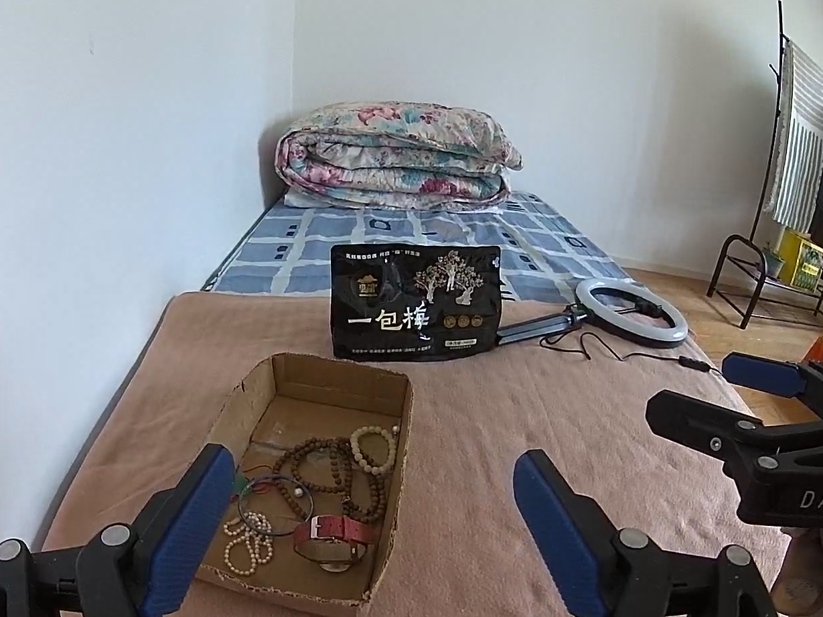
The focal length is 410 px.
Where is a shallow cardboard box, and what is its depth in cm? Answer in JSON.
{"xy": [335, 605], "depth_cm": 23.7}
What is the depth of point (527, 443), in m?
0.439
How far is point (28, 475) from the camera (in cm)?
29.8
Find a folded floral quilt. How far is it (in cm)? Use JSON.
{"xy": [396, 154], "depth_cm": 113.4}
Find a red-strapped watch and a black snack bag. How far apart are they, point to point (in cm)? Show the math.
Red-strapped watch: at (335, 532), depth ≈ 27.9 cm
Black snack bag: at (416, 305), depth ≈ 54.9 cm
Difference across the image ≈ 20.7 cm
Depth difference = 54.9 - 27.9 = 27.0 cm
Straight-line distance = √(difference across the image² + depth difference²) = √(20.7² + 27.0²) = 34.0 cm
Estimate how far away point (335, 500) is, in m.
0.369
